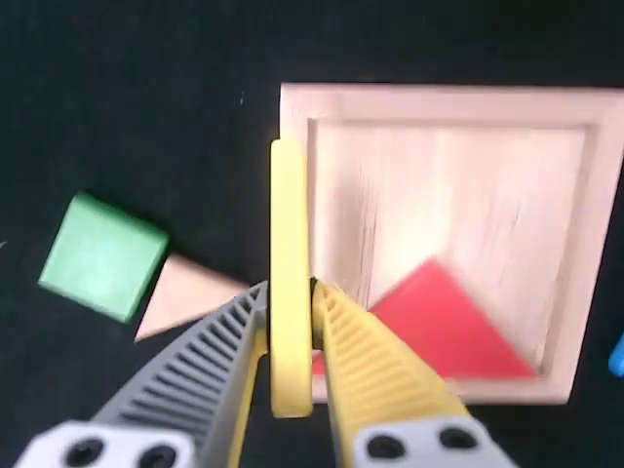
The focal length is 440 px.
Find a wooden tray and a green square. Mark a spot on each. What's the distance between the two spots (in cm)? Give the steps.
Wooden tray: pixel (439, 97), depth: about 14.7 cm
Green square: pixel (102, 255), depth: about 15.8 cm
Gap in the image plane: about 12.7 cm
Depth gap = 15.8 - 14.7 = 1.1 cm
Total distance = sqrt(gap in the image plane^2 + depth gap^2) = sqrt(12.7^2 + 1.1^2) = 12.7 cm
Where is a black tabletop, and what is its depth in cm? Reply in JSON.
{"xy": [147, 97], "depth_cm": 14.9}
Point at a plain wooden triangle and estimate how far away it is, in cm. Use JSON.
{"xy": [186, 301], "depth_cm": 16.8}
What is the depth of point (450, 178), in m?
0.16
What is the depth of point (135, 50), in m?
0.14
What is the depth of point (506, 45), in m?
0.15
